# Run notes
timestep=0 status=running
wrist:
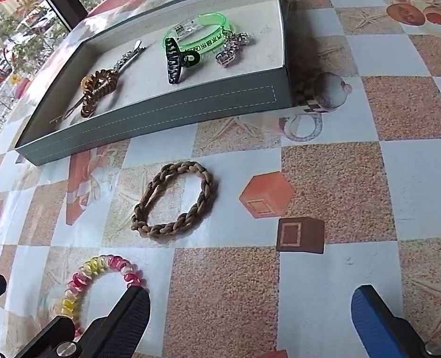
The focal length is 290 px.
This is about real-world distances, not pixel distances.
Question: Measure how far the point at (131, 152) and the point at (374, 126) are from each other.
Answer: approx. 7.3 in

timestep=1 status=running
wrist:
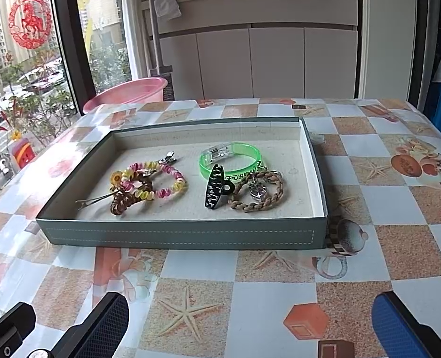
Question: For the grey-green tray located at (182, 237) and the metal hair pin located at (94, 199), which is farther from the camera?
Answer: the metal hair pin

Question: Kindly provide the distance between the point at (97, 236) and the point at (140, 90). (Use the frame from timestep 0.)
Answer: approx. 5.9 in

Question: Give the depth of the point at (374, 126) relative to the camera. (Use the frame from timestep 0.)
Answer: approx. 6.6 in

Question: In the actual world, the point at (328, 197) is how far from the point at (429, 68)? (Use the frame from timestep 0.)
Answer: approx. 6.0 in

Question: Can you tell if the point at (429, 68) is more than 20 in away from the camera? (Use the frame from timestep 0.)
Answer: no

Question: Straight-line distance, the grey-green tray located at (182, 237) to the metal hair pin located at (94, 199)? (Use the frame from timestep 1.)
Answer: approx. 5.3 in

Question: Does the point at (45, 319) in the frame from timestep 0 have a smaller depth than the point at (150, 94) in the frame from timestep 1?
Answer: yes

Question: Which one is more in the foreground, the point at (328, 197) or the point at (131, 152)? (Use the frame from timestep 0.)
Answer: the point at (328, 197)

